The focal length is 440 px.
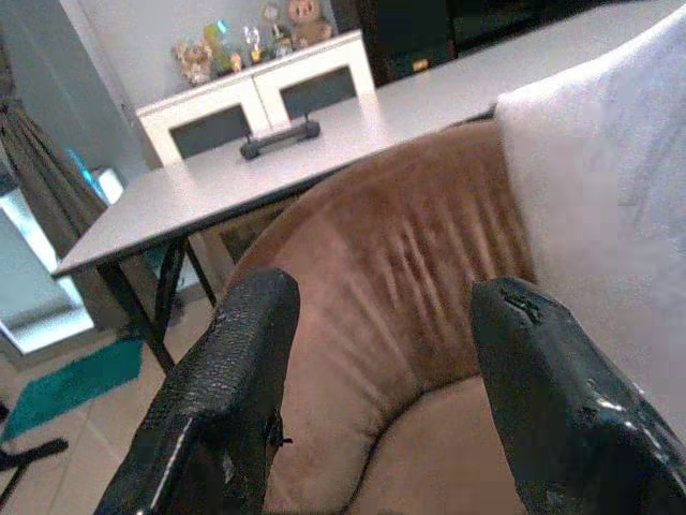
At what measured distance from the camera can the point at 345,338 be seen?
2.042ft

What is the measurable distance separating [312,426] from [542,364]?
20.53 inches

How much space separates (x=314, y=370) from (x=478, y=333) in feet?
1.65

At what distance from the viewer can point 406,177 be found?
0.68 meters

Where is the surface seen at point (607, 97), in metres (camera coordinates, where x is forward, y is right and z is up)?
(0.331, 0.196, 0.123)

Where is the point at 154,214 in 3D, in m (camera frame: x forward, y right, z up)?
(0.862, -0.390, 0.087)

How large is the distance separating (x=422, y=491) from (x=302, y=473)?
6.37 inches

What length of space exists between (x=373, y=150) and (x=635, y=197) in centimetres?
51.3

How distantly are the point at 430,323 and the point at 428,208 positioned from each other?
17.7 cm

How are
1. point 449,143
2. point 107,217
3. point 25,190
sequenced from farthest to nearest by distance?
point 25,190, point 107,217, point 449,143

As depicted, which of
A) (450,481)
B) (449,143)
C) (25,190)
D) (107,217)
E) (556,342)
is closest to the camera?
(556,342)

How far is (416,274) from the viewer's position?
2.181 ft

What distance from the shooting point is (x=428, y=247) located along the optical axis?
2.182ft

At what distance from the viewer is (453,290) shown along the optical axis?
66.9cm

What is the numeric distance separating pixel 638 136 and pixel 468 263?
36.2 centimetres

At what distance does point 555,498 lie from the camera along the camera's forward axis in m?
0.07

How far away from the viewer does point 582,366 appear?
0.06 metres

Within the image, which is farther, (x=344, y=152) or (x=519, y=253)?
(x=344, y=152)

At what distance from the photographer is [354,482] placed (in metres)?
0.59

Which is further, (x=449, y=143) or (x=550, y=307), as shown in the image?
(x=449, y=143)

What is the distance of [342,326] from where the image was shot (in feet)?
2.04

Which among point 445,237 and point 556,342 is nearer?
point 556,342

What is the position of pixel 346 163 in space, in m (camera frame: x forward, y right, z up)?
(0.769, -0.006, 0.166)
